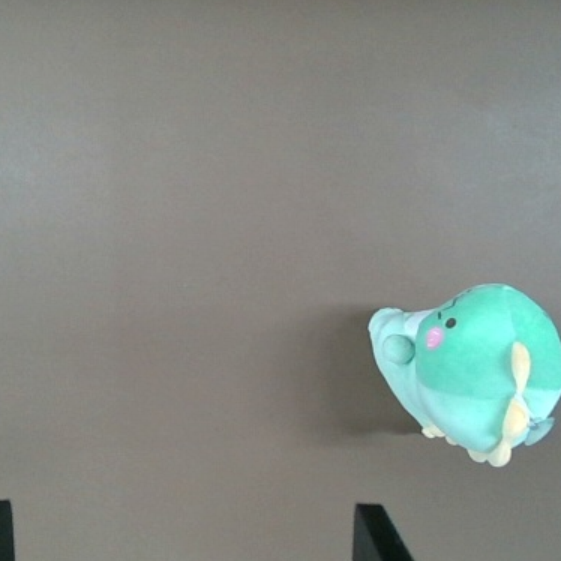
Distance from the claw tips to the green plush toy is estimated at 0.305 m.
